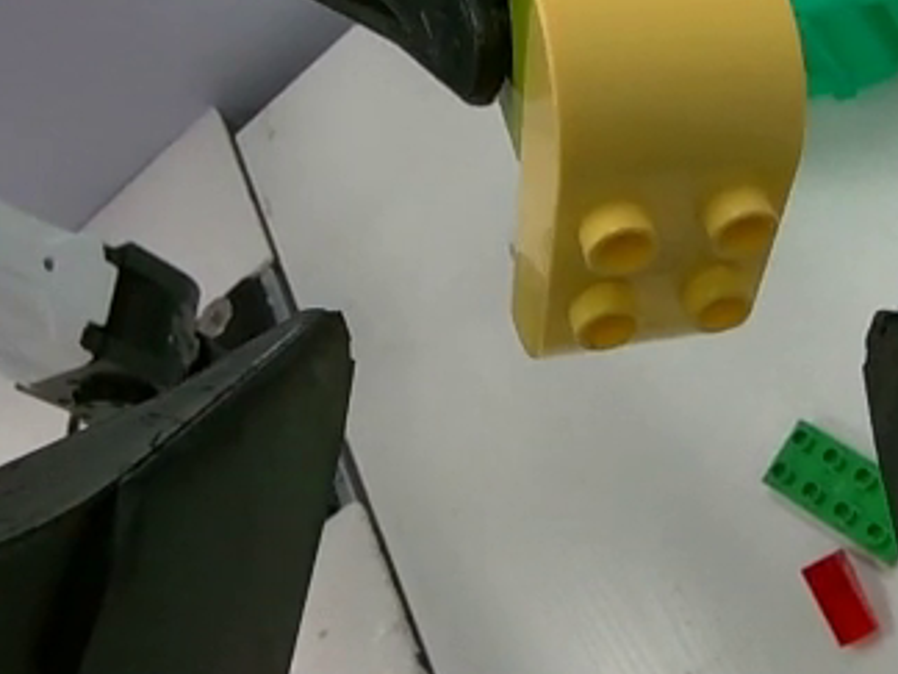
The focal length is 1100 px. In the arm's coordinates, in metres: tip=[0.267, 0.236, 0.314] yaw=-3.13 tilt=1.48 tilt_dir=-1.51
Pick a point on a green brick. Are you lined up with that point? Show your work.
Green brick: at (830, 481)
Where the gripper would land, going straight down: (603, 330)
Offset right in the image ≈ -0.066 m, after correcting for the viewing angle (in raw pixels, the point is right of the landing spot)
Offset up in the image ≈ 0.086 m, after correcting for the viewing angle (in raw pixels, the point is below the landing spot)
Image right, in the arm's axes = (cos(yaw), sin(yaw)) = (cos(-3.13), sin(-3.13)) = (-1.000, -0.012)
Image up, in the arm's axes = (-sin(yaw), cos(yaw)) = (0.012, -1.000)
Move = offset right * image right + offset up * image up = -0.066 * (-1.000, -0.012) + 0.086 * (0.012, -1.000) = (0.067, -0.085) m
Target = tip + move = (0.267, 0.236) + (0.067, -0.085) = (0.334, 0.151) m
Length of the move = sqrt(0.067^2 + (-0.085)^2) = 0.108 m
Lined up (within 0.02 m)? 0.108 >= 0.02, so no
